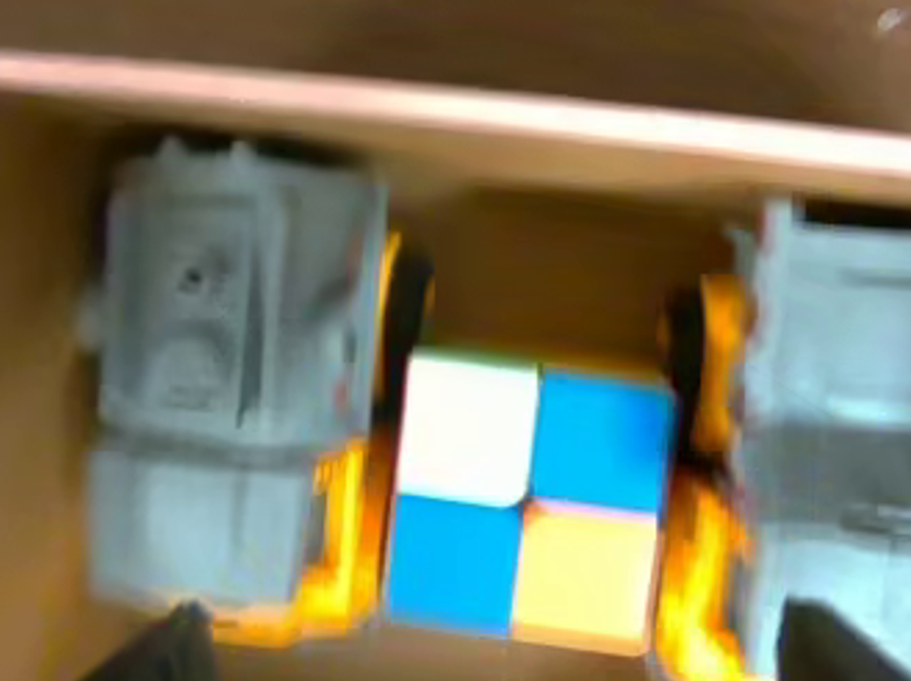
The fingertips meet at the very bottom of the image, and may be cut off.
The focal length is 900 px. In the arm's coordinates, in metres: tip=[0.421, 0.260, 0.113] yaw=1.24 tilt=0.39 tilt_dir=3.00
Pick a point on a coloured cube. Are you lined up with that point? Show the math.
Coloured cube: pixel (533, 496)
Going straight down, the gripper lands at: (503, 496)
Offset right in the picture ≈ 0.006 m
Offset up in the picture ≈ 0.000 m
Picture right, in the arm's axes = (cos(yaw), sin(yaw)) = (cos(1.24), sin(1.24)) = (0.325, 0.946)
Picture up, in the arm's axes = (-sin(yaw), cos(yaw)) = (-0.946, 0.325)
Move = offset right × picture right + offset up × picture up = 0.006 × (0.325, 0.946) + 0.000 × (-0.946, 0.325) = (0.002, 0.006) m
New position = tip + move = (0.421, 0.260) + (0.002, 0.006) = (0.423, 0.266) m
Distance to move = √(0.002² + 0.006²) = 0.006 m
Lined up (within 0.02 m)? 0.006 < 0.02, so yes
